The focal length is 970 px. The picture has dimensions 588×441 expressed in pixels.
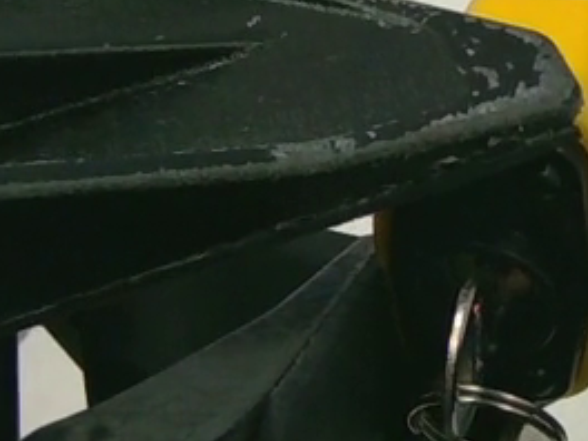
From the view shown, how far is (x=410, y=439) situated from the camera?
0.454 ft

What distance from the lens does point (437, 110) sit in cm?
9.7

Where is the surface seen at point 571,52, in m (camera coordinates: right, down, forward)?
(0.034, -0.021, 0.114)

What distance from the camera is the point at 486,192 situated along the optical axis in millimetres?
108

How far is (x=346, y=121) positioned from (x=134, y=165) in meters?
0.021

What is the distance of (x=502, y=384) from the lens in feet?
0.405

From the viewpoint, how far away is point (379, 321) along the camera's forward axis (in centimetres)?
13.4

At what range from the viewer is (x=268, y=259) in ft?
0.535

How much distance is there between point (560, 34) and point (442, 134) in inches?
1.26

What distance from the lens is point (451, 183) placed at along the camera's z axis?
9.8 cm

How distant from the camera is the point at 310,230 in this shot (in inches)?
3.93

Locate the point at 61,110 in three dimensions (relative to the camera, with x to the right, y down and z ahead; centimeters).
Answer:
(-2.4, -1.2, 11.1)

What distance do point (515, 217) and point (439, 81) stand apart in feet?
0.067

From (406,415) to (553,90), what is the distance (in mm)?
58

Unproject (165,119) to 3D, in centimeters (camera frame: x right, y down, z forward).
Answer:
(-1.3, -1.1, 10.7)

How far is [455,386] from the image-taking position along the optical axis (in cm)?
12.0

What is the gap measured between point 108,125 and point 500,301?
1.96 inches
